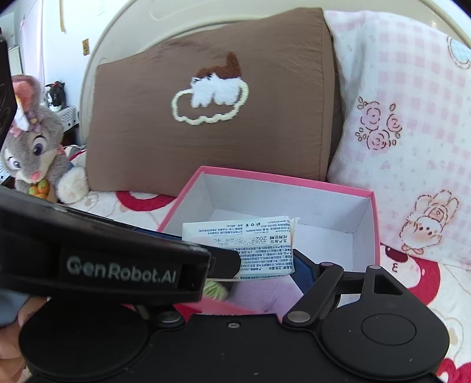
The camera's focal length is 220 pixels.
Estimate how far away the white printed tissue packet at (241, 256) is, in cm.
13.7
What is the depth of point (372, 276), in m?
0.077
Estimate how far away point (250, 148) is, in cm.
33.7
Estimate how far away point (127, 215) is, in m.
0.467
